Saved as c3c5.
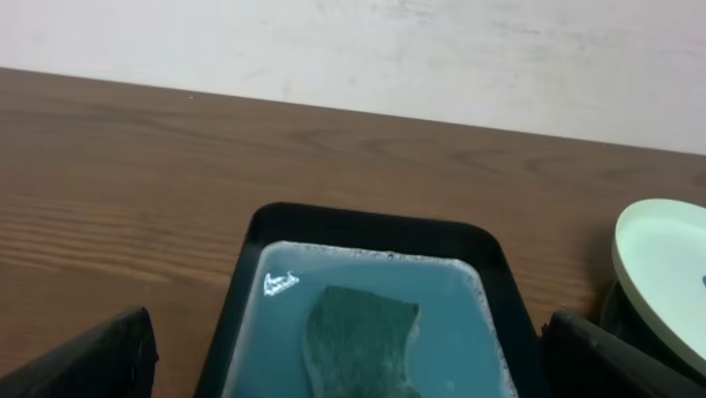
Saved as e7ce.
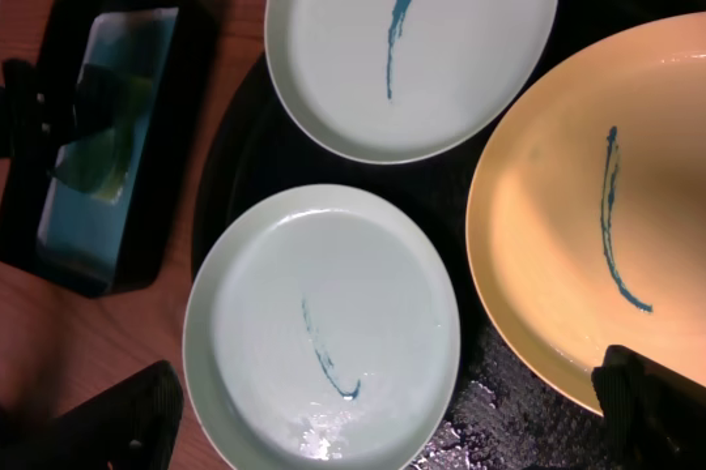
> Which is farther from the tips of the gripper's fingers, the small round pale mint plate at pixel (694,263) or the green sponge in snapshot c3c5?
small round pale mint plate
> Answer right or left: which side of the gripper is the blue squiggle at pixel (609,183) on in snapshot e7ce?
right
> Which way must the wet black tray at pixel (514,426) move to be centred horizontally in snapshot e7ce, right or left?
left
